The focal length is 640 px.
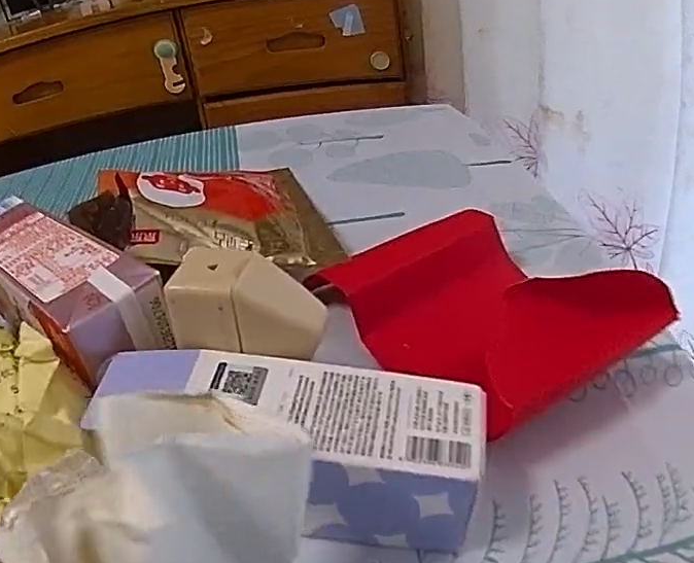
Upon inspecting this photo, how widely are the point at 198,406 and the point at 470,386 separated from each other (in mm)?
83

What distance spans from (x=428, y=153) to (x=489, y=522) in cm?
28.3

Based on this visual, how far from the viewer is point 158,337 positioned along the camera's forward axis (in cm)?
20.3

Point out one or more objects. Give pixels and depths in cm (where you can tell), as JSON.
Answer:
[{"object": "crumpled cream tissue wad", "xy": [129, 524]}, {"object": "snack packet", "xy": [221, 205], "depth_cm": 28.9}, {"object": "wooden dresser", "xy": [118, 71], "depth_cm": 92.3}, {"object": "beige carton", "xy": [242, 308], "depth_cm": 18.1}, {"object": "lilac-and-white box", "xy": [324, 452]}]

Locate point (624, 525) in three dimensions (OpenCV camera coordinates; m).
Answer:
(0.092, 0.068, 0.176)

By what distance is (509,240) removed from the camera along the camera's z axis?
1.043ft

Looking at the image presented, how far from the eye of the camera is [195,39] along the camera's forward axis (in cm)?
92.0

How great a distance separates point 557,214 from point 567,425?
16.1 centimetres

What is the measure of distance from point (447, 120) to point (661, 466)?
1.078 feet

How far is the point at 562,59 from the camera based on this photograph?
51.7 cm

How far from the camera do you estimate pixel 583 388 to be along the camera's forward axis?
0.226m

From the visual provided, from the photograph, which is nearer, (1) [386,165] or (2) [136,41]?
(1) [386,165]

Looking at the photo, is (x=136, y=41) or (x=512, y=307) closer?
(x=512, y=307)

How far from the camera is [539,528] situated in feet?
0.577

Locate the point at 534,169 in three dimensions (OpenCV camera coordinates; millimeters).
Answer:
(191, -118, 610)

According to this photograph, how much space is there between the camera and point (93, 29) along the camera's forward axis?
88.1 cm

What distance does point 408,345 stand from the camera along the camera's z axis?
235 mm

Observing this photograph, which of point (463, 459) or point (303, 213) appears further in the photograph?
point (303, 213)
